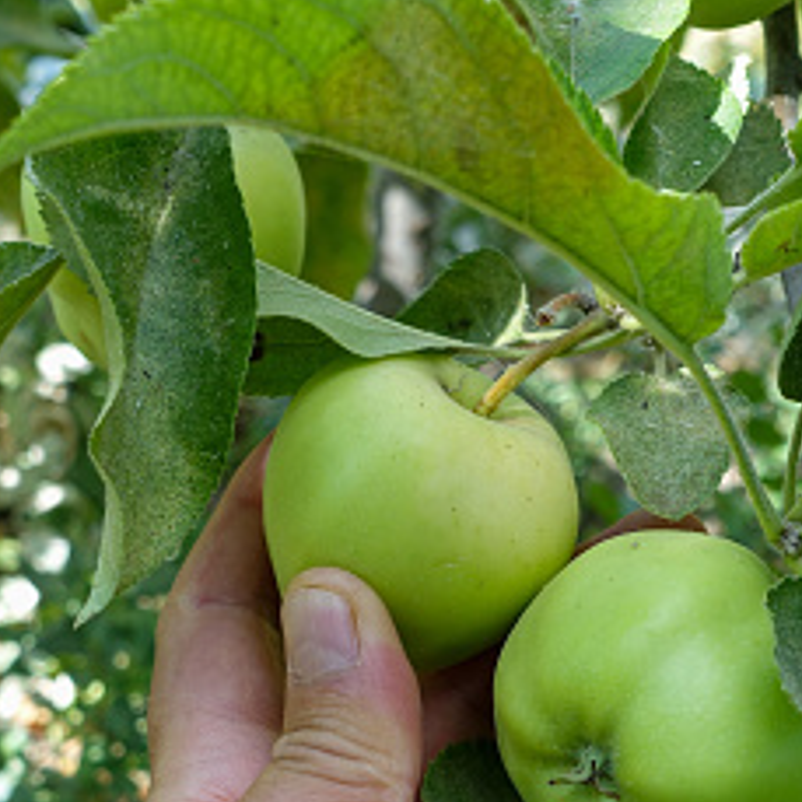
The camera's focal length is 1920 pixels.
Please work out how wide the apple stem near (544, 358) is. Approximately 0.004 m.
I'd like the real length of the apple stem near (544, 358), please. Probably 0.035 m.
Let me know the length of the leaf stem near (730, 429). 0.044 m or so.
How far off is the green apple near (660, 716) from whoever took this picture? The depth is 0.344 m.
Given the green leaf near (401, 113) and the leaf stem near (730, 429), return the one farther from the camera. The farther one is the leaf stem.
